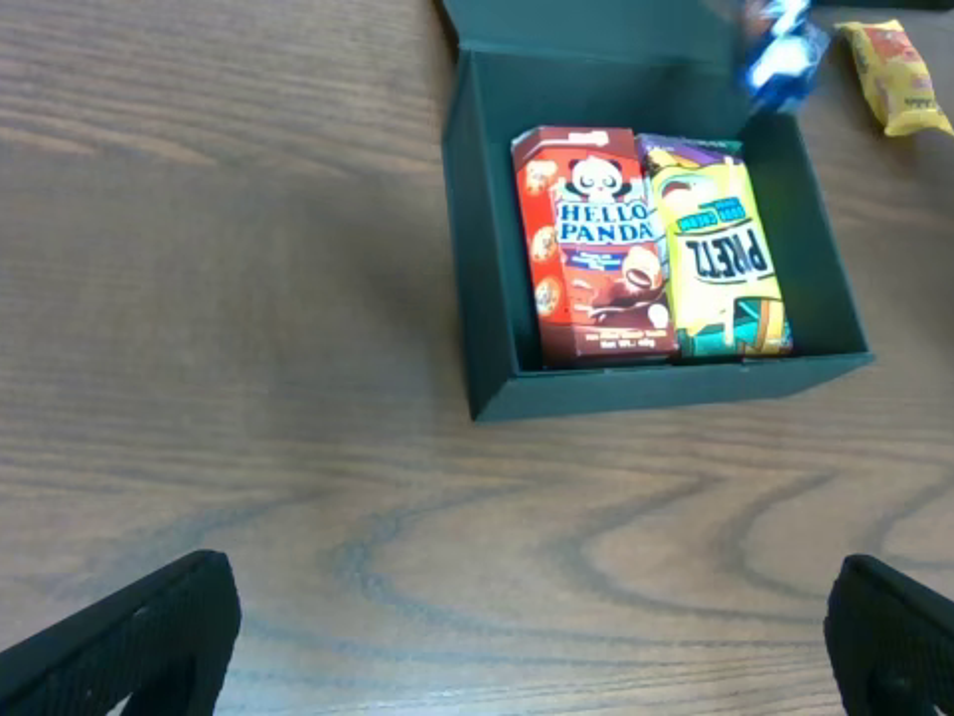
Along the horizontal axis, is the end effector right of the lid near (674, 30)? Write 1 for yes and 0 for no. 0
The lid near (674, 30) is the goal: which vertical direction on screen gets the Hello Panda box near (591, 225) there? Up.
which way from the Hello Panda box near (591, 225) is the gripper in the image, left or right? Left.
